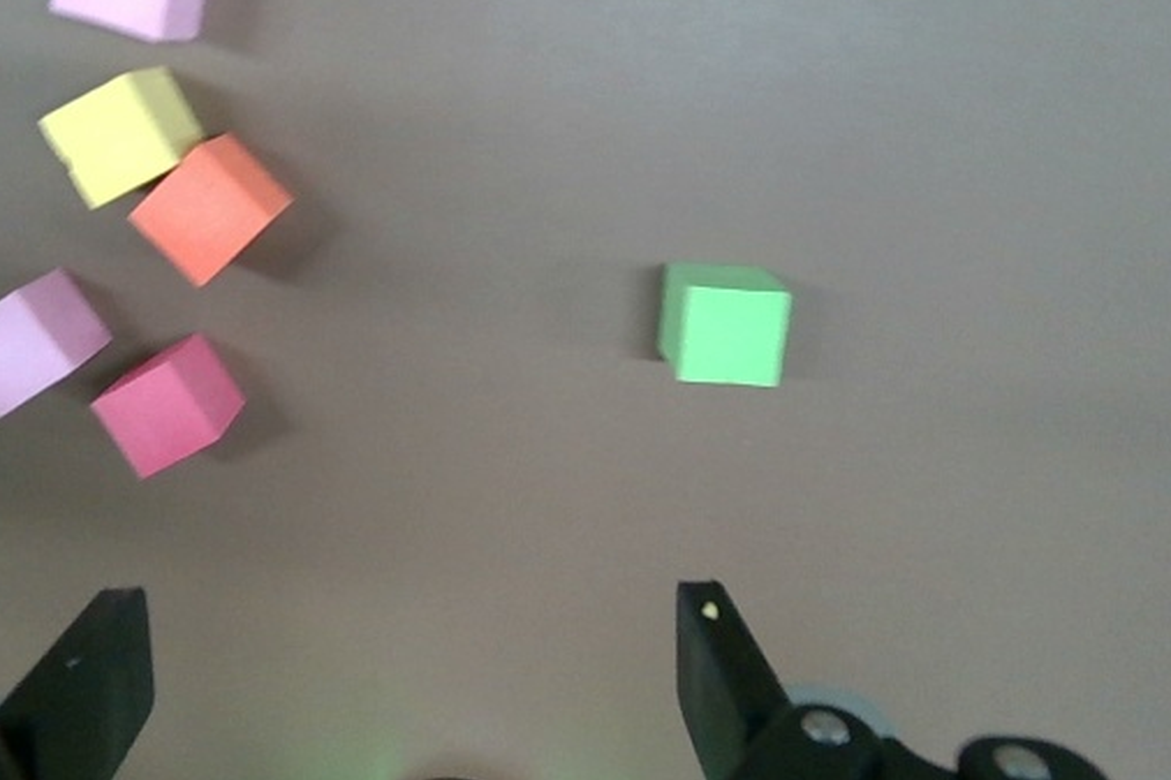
> Along the horizontal axis of the image, is the orange block near (x=221, y=197) left or right of the lilac-pink block near (x=40, y=334)?
[A] left
[B] right
[B]
> Is the lilac-pink block near (x=40, y=334) located up or down from the orange block near (x=221, y=197), as seen in the picture?
[A] up
[B] down
[B]
> Would you say the pink block near (x=179, y=399) is narrower than 16 centimeters?
[A] Yes
[B] No
[A]
> Considering only width, is the orange block near (x=221, y=197) too wide to pass between fingers opened to 20 centimeters?
[A] Yes
[B] No
[B]
